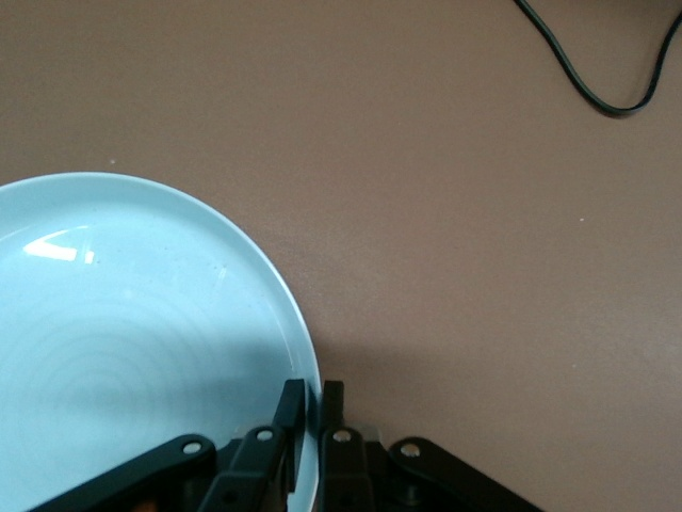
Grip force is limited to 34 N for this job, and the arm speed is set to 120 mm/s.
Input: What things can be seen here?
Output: Plate, gripper jaws, dark cable, brown surface
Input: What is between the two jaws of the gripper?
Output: The rim of the plate is between the two jaws.
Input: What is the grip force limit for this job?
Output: 34 N
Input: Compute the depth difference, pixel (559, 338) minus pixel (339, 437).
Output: 3.8 in more distance.
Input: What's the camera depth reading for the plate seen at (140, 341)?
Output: 6.8 in, roughly.
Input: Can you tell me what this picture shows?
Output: A black gripper is closed around the rim of a pale blue plate on a brown surface, with a dark cable lying near the top right corner.
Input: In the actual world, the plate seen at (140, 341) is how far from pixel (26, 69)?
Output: approx 5.5 in
